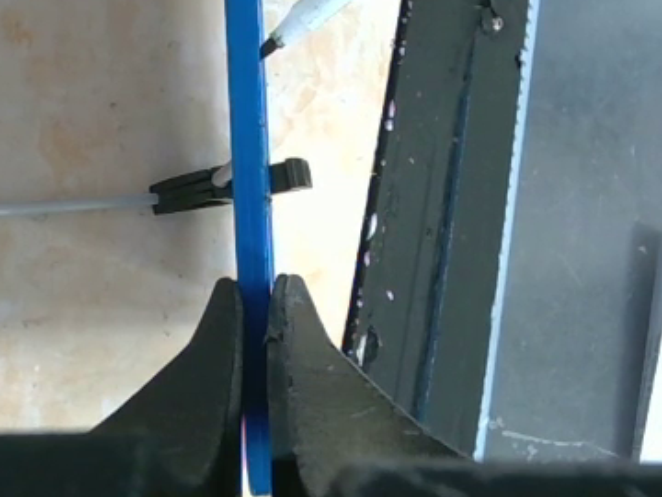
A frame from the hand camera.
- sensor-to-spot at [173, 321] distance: 13.4 inches
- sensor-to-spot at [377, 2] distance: 17.4 inches
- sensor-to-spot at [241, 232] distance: 5.4 inches
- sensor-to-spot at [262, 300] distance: 5.2 inches
